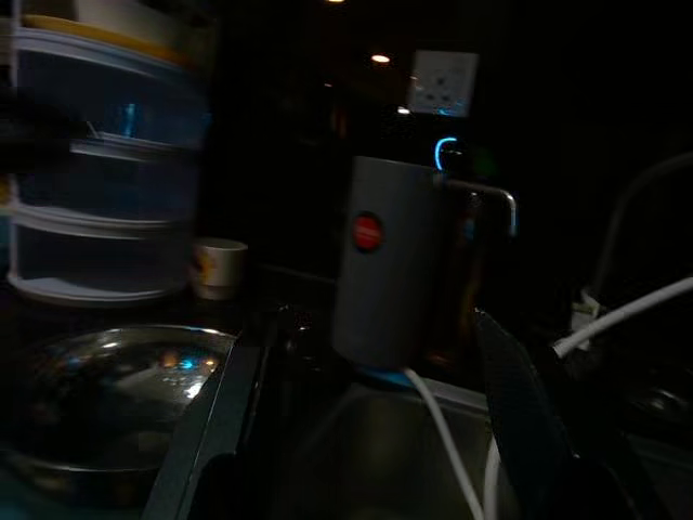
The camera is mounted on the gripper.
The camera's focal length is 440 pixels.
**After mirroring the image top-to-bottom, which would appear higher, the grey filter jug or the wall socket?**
the grey filter jug

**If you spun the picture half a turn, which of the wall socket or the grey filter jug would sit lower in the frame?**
the wall socket

